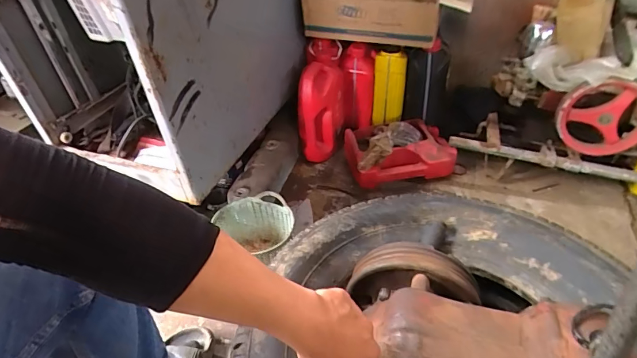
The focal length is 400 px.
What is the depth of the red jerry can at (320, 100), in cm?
117.7
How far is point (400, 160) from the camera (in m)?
1.064
